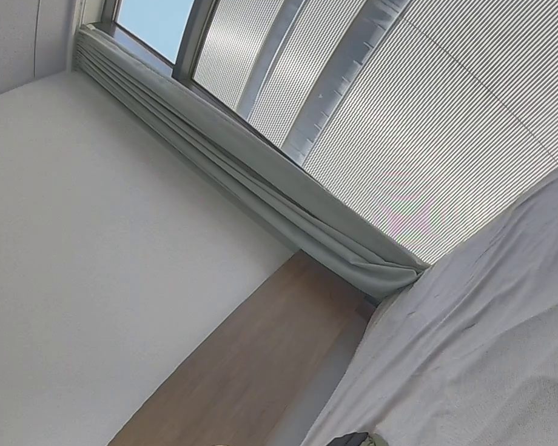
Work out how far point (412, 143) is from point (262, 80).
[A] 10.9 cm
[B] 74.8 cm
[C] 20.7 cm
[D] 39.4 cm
[B] 74.8 cm
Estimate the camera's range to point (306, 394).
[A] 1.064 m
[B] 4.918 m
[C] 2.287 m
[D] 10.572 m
[A] 1.064 m
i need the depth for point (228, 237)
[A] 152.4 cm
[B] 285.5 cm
[A] 152.4 cm
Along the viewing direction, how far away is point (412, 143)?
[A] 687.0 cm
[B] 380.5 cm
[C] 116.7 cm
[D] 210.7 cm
[C] 116.7 cm
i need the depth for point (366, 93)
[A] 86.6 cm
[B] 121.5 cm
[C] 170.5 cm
[B] 121.5 cm
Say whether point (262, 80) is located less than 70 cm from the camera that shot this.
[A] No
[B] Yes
[A] No
